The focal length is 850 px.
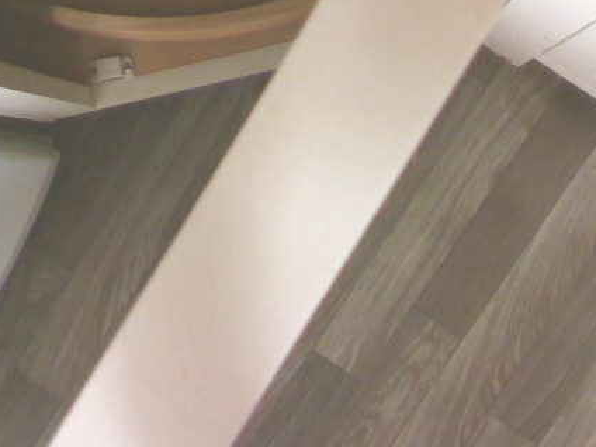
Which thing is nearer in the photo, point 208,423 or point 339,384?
point 208,423

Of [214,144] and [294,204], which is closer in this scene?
[294,204]

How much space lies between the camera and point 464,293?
2.889 feet

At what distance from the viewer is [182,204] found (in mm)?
895

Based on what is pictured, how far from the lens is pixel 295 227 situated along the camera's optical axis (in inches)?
4.09

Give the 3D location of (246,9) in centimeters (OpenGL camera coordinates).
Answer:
(-4.4, 18.6, -73.8)

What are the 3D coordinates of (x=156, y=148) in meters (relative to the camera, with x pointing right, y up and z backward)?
(-0.146, 0.078, -0.891)

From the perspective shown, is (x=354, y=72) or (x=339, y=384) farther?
(x=339, y=384)

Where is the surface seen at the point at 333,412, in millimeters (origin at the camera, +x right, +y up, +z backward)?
(38, -199, -903)

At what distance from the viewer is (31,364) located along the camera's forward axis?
3.025 ft

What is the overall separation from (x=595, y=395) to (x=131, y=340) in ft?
2.81

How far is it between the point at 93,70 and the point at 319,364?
0.37 m

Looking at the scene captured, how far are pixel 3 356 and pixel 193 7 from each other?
1.407 ft

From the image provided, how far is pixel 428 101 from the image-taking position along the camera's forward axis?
0.10m

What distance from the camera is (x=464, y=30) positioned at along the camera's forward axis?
0.331 feet

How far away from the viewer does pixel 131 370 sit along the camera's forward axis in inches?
4.20

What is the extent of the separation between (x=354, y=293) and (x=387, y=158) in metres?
0.79

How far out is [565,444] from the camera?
887mm

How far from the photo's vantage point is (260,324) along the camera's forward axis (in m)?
0.10
